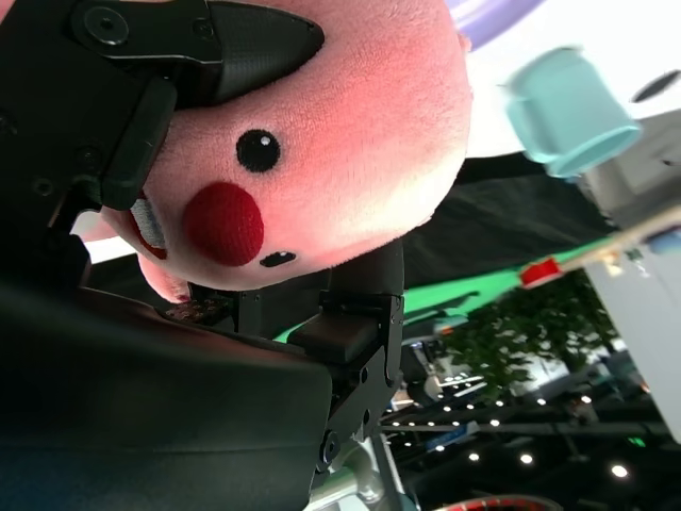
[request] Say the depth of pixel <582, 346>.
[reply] 4.65 metres
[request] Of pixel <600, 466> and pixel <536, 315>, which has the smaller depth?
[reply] Pixel <600, 466>
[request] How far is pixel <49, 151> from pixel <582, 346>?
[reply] 5.42 metres
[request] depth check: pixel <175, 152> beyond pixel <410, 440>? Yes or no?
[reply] No
